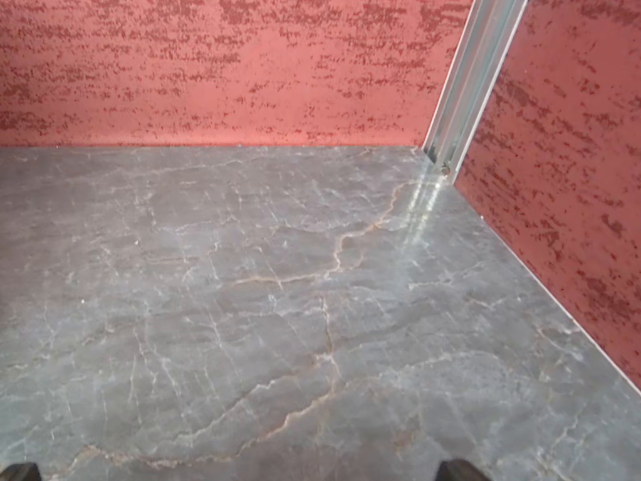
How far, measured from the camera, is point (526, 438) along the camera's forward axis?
9.68 inches

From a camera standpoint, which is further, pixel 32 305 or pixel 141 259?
pixel 141 259

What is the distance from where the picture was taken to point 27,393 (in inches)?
7.58

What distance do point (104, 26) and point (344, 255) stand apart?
0.293 meters

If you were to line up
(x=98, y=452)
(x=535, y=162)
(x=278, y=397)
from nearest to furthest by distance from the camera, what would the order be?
(x=98, y=452), (x=278, y=397), (x=535, y=162)

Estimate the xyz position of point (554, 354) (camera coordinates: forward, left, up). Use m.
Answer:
(0.297, -0.140, -0.066)

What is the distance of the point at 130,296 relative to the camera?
25.5cm

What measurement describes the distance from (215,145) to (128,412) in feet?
1.055

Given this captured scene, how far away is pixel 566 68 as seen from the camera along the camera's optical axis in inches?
16.18

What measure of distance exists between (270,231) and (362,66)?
225 mm

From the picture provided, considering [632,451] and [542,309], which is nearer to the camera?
[632,451]

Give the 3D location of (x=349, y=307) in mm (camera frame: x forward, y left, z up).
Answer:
(290, -17, -42)

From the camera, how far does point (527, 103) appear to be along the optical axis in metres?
0.450

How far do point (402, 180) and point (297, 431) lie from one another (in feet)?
0.896

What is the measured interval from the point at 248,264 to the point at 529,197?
29.0 centimetres

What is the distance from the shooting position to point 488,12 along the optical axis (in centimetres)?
45.6

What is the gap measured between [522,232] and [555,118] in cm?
10.0

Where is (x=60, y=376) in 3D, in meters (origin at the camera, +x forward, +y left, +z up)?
(0.203, 0.140, -0.069)

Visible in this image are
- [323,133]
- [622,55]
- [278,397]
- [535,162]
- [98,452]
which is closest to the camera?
[98,452]

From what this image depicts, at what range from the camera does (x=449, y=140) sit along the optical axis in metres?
0.524

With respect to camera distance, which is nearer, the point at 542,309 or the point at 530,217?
the point at 542,309

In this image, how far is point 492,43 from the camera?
18.45 inches

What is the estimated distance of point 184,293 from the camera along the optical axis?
0.875ft
